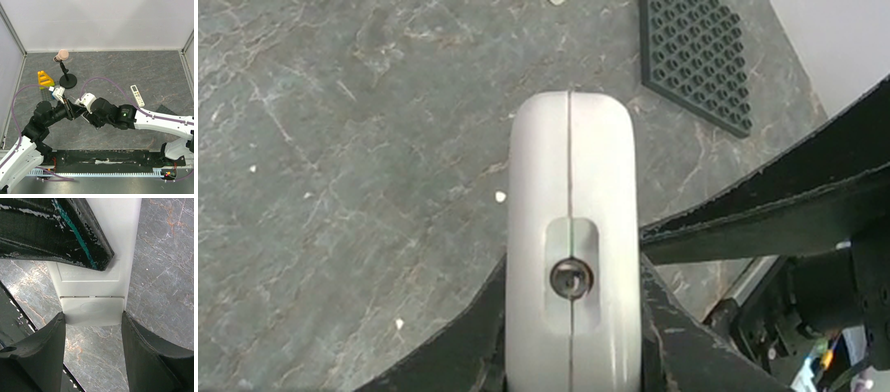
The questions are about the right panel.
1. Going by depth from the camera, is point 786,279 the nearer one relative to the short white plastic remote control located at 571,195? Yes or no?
No.
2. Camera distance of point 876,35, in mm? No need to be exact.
Approximately 736 millimeters.
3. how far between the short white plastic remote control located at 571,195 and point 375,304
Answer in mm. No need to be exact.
Approximately 262 millimeters.
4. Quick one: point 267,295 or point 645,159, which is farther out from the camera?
Point 645,159.
